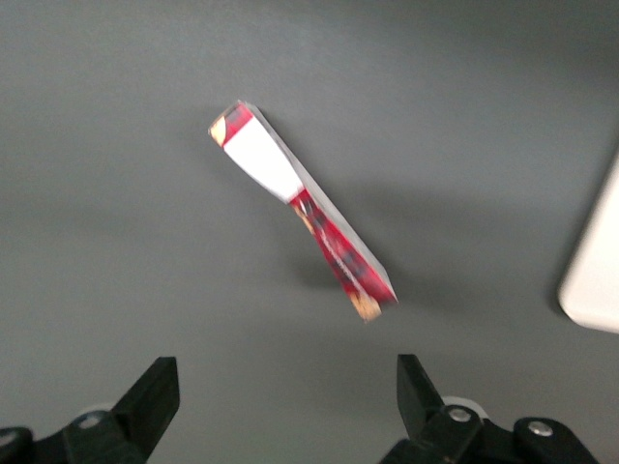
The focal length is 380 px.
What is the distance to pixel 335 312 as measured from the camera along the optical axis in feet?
1.546

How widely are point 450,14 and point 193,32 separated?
0.259 metres

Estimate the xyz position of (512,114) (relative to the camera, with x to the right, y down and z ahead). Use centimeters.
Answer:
(20.9, -12.8, 38.9)

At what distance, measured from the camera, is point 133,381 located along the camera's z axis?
0.529 m

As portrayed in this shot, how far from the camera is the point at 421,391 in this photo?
0.383ft

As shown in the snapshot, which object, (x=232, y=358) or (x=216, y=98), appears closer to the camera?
(x=216, y=98)

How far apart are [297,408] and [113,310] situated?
11.12 inches

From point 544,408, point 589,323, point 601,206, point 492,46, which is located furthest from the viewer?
point 544,408

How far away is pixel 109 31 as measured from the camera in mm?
391

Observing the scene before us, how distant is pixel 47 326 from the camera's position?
1.678 ft

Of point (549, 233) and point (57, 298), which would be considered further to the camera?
point (57, 298)

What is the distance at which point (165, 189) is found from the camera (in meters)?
0.439

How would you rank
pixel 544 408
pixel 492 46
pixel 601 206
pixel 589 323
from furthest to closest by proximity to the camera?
1. pixel 544 408
2. pixel 589 323
3. pixel 601 206
4. pixel 492 46

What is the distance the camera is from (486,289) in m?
0.448

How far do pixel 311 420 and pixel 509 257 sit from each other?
0.342 meters

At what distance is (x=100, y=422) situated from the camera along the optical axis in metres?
0.102

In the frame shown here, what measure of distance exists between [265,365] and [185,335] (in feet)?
0.375

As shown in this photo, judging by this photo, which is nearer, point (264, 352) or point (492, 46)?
point (492, 46)

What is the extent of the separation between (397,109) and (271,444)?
48.6 centimetres

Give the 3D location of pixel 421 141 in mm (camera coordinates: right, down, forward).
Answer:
(118, -103, 404)

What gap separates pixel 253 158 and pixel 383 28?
188mm

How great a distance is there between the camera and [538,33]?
0.366m

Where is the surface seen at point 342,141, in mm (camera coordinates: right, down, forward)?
(33, -104, 409)
